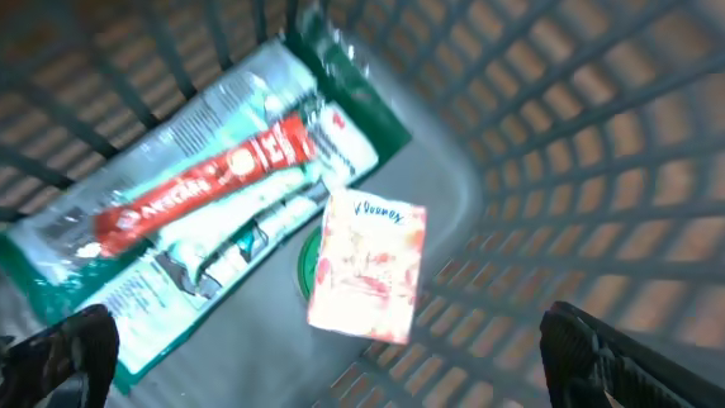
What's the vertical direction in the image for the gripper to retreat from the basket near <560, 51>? down
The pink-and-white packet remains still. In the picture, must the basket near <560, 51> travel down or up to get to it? down
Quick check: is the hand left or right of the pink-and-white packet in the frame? left
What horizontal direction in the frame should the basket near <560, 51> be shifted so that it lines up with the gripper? left
